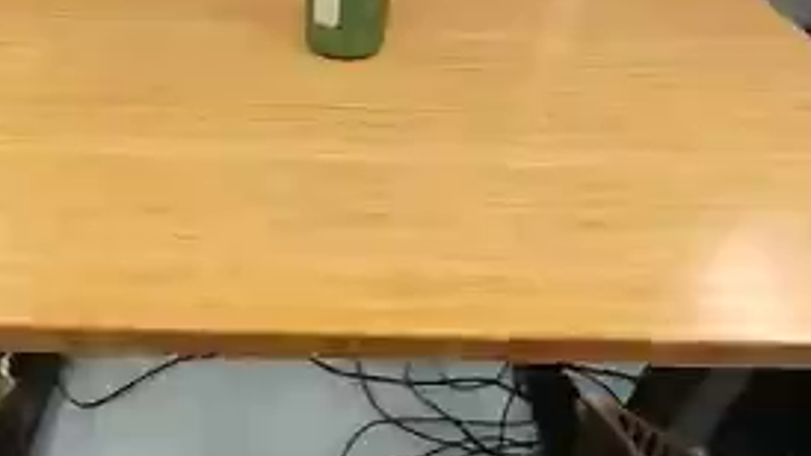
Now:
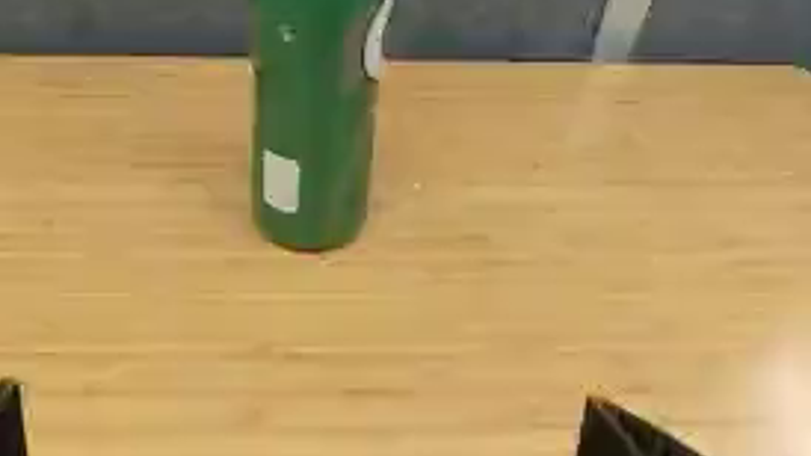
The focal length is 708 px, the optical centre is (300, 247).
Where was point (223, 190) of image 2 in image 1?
[280, 29]
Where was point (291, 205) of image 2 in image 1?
[333, 20]
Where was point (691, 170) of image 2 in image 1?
[625, 28]
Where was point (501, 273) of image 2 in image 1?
[477, 76]
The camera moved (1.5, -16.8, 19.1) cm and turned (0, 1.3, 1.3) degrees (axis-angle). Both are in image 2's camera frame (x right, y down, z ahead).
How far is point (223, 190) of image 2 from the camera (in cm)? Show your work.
In image 1: (280, 29)
Lens distortion: small
Without the rotation = (280, 29) rotated by (0, -1.3, -1.3) degrees = (259, 29)
Shift in y = 29 - 190 = -161 px
Pixels from centre = 29 - 247 = -218 px
Depth = (focal length * move down - pixels from centre * move ahead) / shift = (708 * (-16.8) - (-218) * 19.1) / (-161) = (-11894.4 - (-4163.8)) / (-161) = -7730.6 / (-161) = 48.0 cm
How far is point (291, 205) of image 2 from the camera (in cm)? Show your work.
In image 1: (333, 20)
Lens distortion: small
Without the rotation = (333, 20) rotated by (0, -1.3, -1.3) degrees = (312, 20)
Shift in y = 20 - 205 = -185 px
Pixels from centre = 20 - 247 = -227 px
Depth = (focal length * move down - pixels from centre * move ahead) / shift = (708 * (-16.8) - (-227) * 19.1) / (-185) = (-11894.4 - (-4335.7)) / (-185) = -7558.7 / (-185) = 40.9 cm
